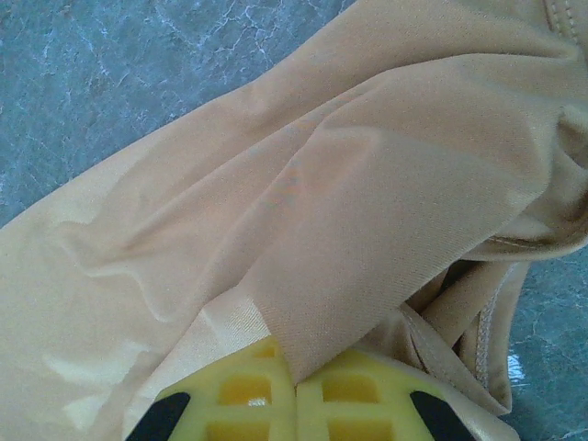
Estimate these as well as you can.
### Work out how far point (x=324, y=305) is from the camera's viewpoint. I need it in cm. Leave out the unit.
8.4

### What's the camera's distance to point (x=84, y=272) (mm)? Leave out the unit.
215

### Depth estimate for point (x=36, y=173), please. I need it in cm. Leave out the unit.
22.4

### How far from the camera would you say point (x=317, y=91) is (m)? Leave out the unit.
0.143

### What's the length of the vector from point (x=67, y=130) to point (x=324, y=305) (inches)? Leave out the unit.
7.9

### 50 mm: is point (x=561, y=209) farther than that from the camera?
Yep

